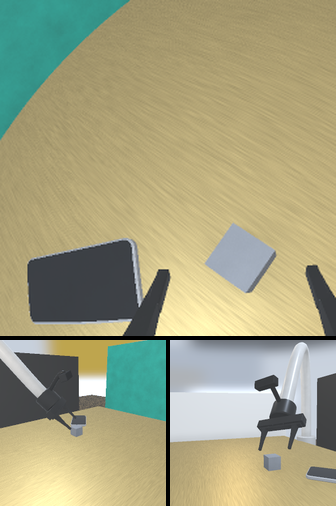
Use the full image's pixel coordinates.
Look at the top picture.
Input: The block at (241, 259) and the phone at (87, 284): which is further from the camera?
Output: It's the phone.
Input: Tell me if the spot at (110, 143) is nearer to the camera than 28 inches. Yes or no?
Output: yes
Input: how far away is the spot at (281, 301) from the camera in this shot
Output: 6.6 inches from the camera.
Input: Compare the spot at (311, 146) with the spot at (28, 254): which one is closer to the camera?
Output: I'd say the spot at (311, 146).
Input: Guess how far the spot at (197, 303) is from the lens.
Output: I'd estimate 7.5 inches.
